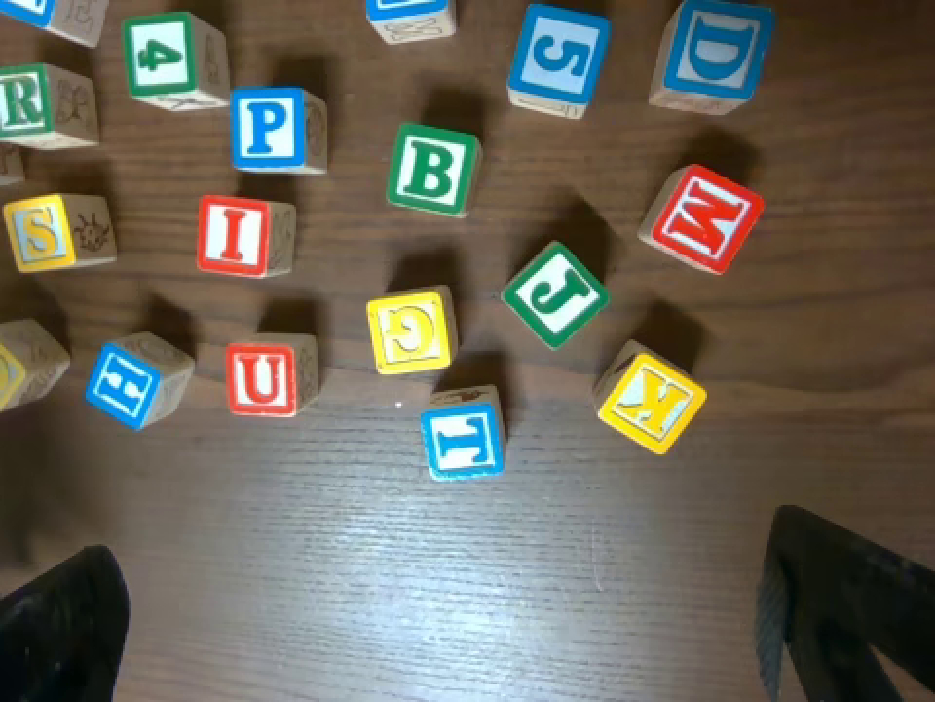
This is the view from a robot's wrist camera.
Which way is the blue-framed block at (556, 45) from the gripper, left or right? -> right
Which way is the yellow block at (655, 400) from the gripper, left or right? -> right
Is the green-faced cube at (435, 168) left or right of the gripper, and by how much? A rough figure will do. -> 4 millimetres to the right
Determine the axial distance between the fingertips and the green-faced cube at (435, 168). A rough figure will do. -> 172 millimetres
How far is the blue-framed block at (556, 45) in front of your fingers, counting only the gripper's forward direction? A rough figure will do. -> 175 millimetres
Operator here: in the gripper camera, should I jog up or down to aim at the blue-framed block at (556, 45)? -> up
Distance the end effector must still advance to come level with the yellow block at (655, 400)? A rough figure will do. -> 138 millimetres
in gripper-cam coordinates, is the green-faced cube at (435, 168) an up move or a down move? -> up
